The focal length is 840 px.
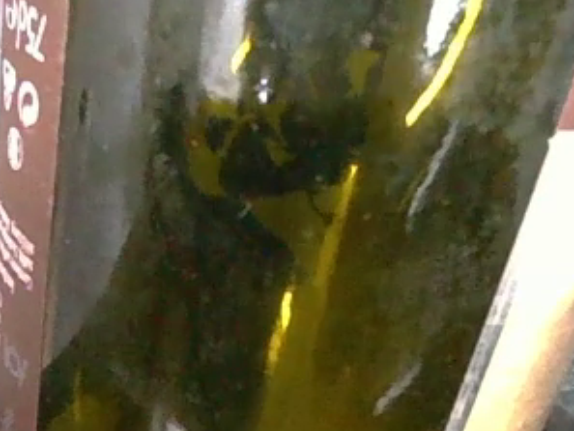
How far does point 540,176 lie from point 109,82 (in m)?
0.04

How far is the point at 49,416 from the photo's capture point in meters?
0.09

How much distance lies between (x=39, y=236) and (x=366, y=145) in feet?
0.11

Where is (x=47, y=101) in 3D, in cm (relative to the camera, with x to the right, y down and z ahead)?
(-2.2, -1.0, 7.7)

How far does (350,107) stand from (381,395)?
0.03 meters

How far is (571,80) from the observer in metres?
0.07

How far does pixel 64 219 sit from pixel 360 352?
0.03m

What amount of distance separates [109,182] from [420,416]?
0.04m

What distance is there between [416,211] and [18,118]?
0.04 metres

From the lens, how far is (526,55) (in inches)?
2.62

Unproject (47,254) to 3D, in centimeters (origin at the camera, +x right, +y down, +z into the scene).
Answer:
(-2.4, 0.4, 8.2)

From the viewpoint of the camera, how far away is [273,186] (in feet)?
0.23

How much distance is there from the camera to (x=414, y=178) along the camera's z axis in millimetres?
69

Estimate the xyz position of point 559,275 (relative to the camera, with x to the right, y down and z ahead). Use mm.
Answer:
(25, 6, 78)

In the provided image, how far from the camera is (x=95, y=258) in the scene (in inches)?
3.07

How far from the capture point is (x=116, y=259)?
3.03 inches

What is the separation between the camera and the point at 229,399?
0.08 meters

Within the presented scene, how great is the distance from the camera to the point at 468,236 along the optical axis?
0.237ft
